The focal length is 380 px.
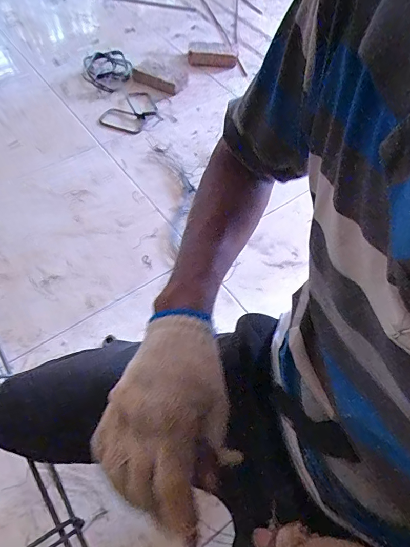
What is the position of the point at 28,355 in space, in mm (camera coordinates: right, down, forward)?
(-362, 170, 784)

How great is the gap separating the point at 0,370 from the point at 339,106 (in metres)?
0.781

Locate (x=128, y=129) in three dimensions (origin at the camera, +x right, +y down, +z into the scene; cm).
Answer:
(-23.6, -44.4, 119.9)

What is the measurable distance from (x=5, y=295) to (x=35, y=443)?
43.1 cm

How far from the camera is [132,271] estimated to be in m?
0.918

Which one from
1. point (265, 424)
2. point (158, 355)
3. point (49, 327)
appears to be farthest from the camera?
point (49, 327)

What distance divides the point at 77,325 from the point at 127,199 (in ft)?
1.245

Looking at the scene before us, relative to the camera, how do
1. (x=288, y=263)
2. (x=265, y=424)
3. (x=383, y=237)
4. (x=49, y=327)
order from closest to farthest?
(x=383, y=237)
(x=265, y=424)
(x=49, y=327)
(x=288, y=263)

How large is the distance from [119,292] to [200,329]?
1.890 ft

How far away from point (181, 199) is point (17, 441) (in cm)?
70.3

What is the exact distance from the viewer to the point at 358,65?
0.223m

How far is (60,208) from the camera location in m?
1.006

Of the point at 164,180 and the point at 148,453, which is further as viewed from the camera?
the point at 164,180

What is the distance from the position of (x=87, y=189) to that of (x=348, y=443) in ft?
3.005

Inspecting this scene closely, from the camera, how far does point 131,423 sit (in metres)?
0.291

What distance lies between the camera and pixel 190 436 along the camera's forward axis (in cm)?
28.3

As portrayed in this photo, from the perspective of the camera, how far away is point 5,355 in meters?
0.777

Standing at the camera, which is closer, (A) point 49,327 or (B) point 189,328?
(B) point 189,328

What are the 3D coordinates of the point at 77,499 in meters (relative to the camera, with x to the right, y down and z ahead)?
(-0.222, 0.394, 0.648)

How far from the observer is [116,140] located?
45.34 inches

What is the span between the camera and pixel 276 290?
0.894 m

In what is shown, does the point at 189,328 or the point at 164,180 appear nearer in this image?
the point at 189,328

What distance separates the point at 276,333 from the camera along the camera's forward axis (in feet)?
1.641
